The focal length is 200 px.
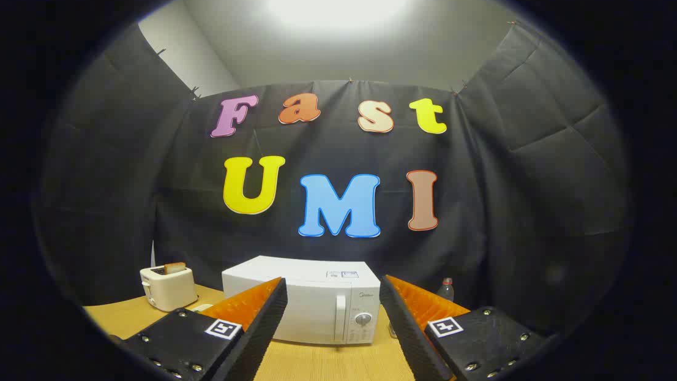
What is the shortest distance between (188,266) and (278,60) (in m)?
2.534

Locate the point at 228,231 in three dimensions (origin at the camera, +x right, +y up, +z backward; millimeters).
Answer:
(-504, -207, -800)

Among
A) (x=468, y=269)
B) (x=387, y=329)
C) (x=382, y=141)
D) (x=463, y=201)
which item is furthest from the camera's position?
(x=382, y=141)

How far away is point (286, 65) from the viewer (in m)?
1.947

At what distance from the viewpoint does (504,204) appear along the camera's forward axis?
2.124 feet

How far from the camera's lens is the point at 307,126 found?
955 millimetres

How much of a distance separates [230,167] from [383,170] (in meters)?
0.733

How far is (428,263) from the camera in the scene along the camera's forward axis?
0.738 meters

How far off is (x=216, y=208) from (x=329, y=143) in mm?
640

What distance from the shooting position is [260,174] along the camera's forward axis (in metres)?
0.885

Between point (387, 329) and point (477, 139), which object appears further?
point (477, 139)

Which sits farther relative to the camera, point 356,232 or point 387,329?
point 356,232

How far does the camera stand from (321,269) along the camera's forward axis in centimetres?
53.2

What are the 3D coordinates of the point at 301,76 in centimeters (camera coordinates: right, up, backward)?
(-45.7, 165.3, -212.2)

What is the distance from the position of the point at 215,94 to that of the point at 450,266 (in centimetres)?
177.6

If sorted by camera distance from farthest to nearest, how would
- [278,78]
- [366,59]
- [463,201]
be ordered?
[278,78] > [366,59] > [463,201]

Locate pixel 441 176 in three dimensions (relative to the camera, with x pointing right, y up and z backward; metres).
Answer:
(0.479, 0.078, -0.846)

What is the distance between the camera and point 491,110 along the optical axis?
0.737m

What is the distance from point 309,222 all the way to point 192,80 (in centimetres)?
198.8

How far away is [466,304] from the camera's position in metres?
0.618

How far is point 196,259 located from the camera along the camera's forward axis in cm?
73.2

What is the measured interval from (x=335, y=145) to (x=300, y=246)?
0.543m

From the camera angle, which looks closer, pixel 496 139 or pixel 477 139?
pixel 496 139
